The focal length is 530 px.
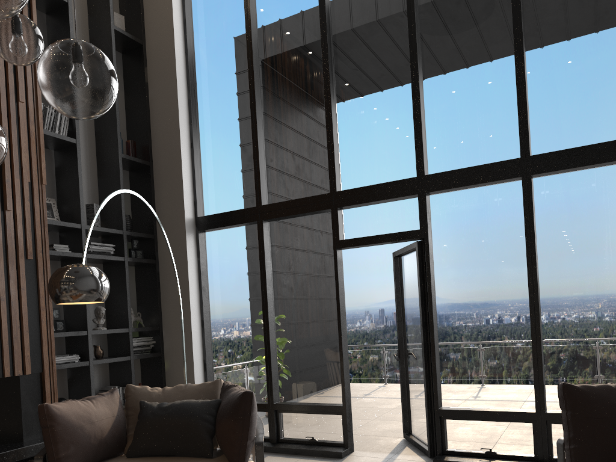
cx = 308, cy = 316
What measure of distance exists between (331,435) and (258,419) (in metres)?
1.64

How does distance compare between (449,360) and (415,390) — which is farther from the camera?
(415,390)

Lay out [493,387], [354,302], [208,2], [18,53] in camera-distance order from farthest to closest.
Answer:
[354,302]
[208,2]
[493,387]
[18,53]

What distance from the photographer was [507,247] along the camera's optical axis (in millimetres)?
4398

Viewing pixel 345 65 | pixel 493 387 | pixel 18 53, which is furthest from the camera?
pixel 345 65

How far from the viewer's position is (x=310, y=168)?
17.3ft

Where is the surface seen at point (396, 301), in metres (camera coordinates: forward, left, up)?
(5.51, -0.93, 0.16)

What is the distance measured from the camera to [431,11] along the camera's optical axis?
15.2ft

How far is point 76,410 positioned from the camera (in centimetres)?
353

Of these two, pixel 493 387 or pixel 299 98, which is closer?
pixel 493 387

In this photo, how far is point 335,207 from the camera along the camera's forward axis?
5032mm

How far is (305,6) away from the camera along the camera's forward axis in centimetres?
524

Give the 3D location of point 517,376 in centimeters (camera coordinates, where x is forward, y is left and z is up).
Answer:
(439, -175, -50)

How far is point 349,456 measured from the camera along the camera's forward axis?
16.4 feet

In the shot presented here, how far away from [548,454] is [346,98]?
3.65 meters

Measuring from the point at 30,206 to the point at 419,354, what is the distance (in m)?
3.68

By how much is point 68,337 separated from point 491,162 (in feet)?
14.0

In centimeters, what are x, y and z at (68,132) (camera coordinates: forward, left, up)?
(510, 232, 179)

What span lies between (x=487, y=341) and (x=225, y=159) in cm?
336

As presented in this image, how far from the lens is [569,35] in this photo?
4134 millimetres

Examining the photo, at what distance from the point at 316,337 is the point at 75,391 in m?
2.42

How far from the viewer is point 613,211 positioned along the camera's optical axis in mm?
4024

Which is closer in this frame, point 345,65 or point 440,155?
point 440,155
